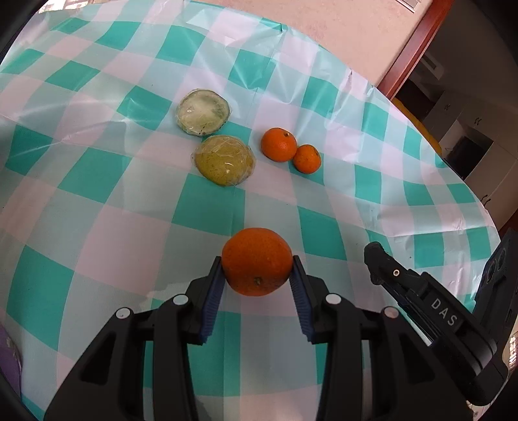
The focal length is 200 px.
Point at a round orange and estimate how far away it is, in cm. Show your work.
Pixel: (306, 160)
Opposite edges: (297, 149), (317, 169)
Size in the image = sqrt((317 - 297)^2 + (169 - 149)^2) = 28 px
Real size: about 3.6 cm
Distance = focal length * real size / size in the image = 200 * 3.6 / 28 = 25.7 cm
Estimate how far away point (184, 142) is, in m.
0.198
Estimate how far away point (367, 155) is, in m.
0.289
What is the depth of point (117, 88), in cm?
15.0
